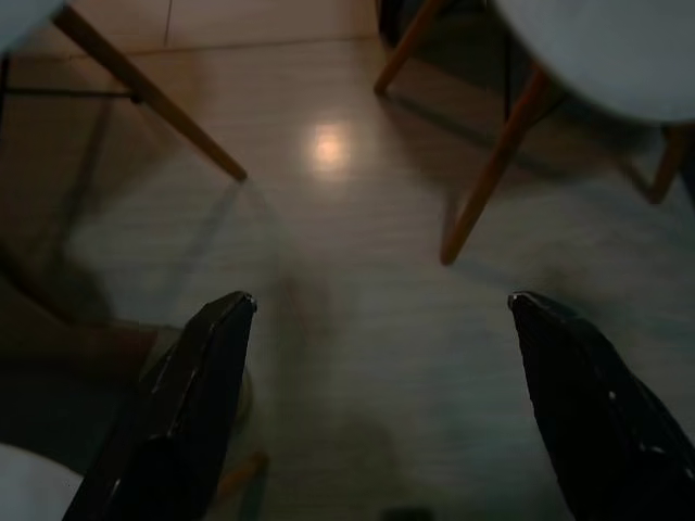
<question>What is the distance between the camera and point x=173, y=421? Reply in plain English.</question>
<answer>I'd say 64 millimeters.</answer>
<question>distance camera point x=590, y=139
Reply in plain English.</question>
<answer>Close to 777 millimeters.</answer>
<question>Please tell me whether point x=211, y=344 or point x=554, y=21 is farther from the camera. Reply in plain English.</question>
<answer>Point x=554, y=21 is the more distant one.</answer>
